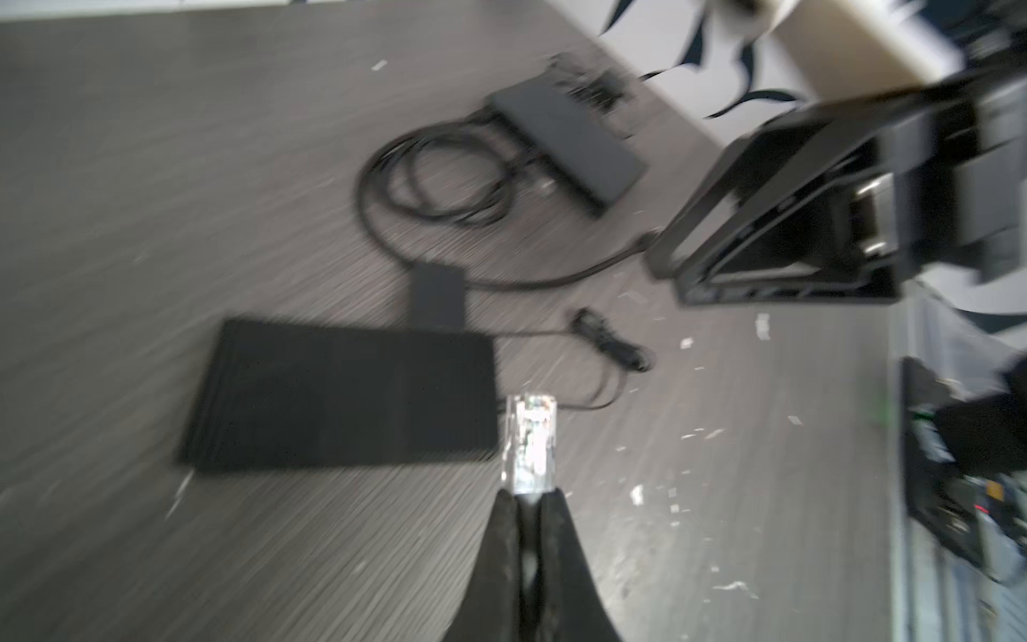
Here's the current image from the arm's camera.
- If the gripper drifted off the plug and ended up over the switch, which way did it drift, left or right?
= left
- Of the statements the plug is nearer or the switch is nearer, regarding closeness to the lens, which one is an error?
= the switch is nearer
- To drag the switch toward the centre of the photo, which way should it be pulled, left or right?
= right
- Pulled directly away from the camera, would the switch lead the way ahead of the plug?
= yes
